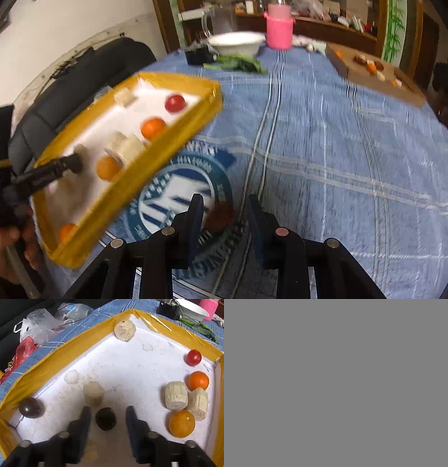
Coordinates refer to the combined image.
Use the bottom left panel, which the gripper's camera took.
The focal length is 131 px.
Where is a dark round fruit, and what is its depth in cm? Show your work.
Location: (105, 418)
Endpoints: (95, 423), (115, 415)
Span in pixels = √((115 - 95)² + (423 - 415)²) = 22 px
Real span ≈ 2.1 cm
Distance = focal length × real span / span in pixels = 131 × 2.1 / 22 = 12.5 cm
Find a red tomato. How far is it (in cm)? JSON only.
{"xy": [193, 357], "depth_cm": 19.4}
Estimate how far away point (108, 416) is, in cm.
12.5
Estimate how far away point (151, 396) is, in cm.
16.4
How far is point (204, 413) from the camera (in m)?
0.122
